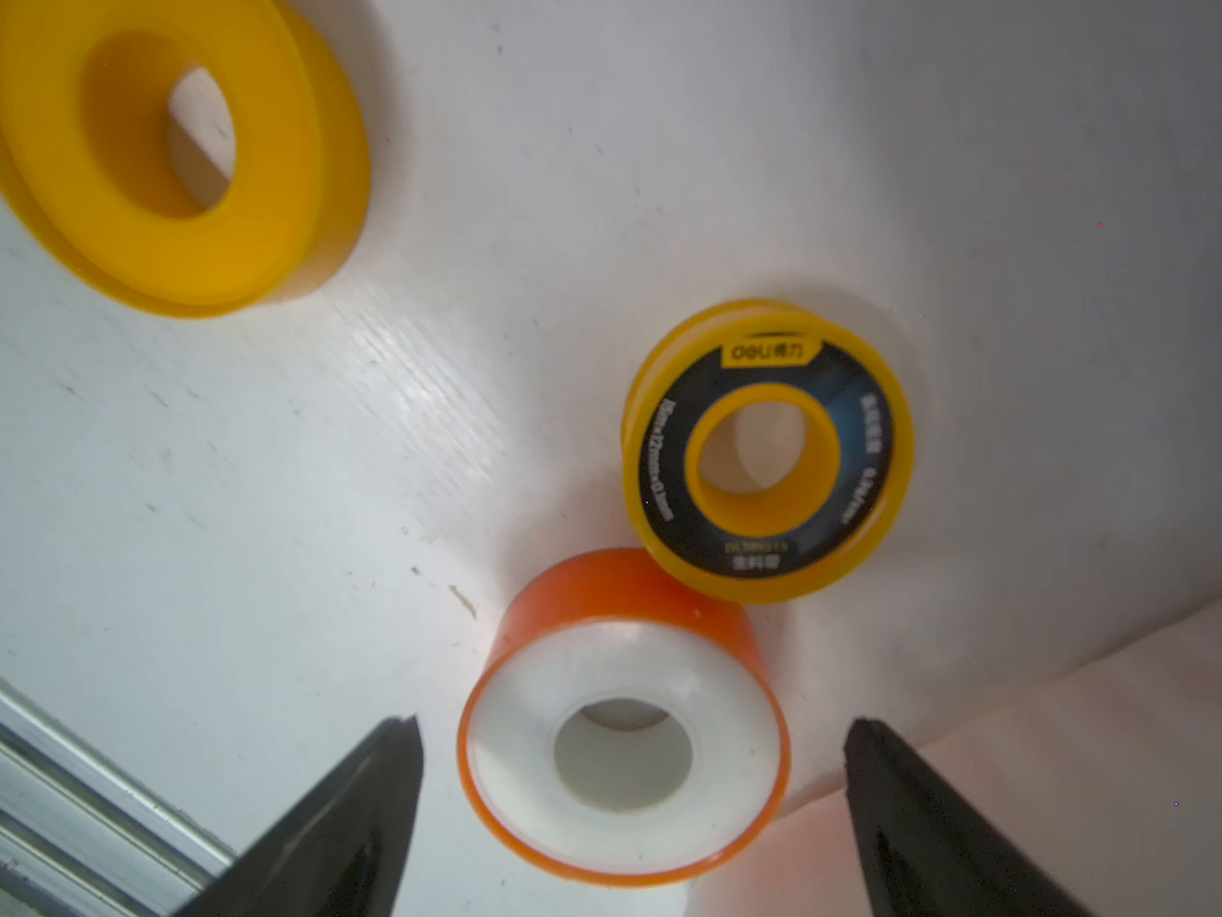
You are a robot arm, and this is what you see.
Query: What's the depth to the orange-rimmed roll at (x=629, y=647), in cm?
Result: 10.1 cm
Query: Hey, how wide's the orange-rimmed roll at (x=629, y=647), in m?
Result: 0.071 m
